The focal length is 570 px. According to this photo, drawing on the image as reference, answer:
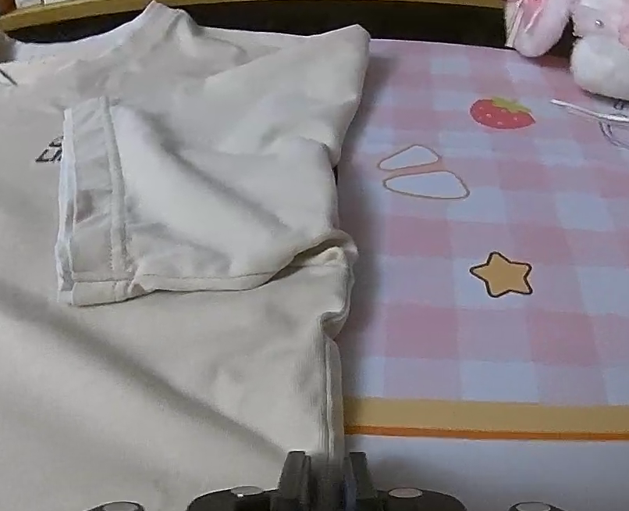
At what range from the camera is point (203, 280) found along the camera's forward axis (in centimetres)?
21.3

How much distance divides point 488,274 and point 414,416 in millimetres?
73

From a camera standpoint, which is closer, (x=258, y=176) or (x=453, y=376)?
(x=453, y=376)

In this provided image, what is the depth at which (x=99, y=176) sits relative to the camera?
0.281 m

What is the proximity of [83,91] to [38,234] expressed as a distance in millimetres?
160

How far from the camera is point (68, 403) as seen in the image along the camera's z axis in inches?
7.19

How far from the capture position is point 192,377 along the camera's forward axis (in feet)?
0.617

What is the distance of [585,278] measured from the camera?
8.63 inches

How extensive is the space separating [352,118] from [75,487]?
23.2cm

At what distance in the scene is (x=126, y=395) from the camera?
0.601 ft

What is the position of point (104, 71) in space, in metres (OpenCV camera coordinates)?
(-0.150, -0.136, 0.390)

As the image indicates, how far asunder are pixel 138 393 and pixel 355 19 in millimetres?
356

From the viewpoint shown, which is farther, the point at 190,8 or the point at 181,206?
the point at 190,8

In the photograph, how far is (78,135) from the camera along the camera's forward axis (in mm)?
314

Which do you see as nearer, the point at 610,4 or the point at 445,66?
the point at 610,4

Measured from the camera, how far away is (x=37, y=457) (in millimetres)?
168

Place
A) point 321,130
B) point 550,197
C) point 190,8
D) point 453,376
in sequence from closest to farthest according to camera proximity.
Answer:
point 453,376 < point 550,197 < point 321,130 < point 190,8

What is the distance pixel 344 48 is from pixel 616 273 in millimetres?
214

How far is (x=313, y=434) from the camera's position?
16.6cm

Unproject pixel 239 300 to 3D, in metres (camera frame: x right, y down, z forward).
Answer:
(-0.027, 0.016, 0.209)

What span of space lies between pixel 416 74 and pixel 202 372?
256 mm

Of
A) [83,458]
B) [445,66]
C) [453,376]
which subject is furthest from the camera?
[445,66]

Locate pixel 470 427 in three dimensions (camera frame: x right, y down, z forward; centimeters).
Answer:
(4.9, 5.3, 17.3)
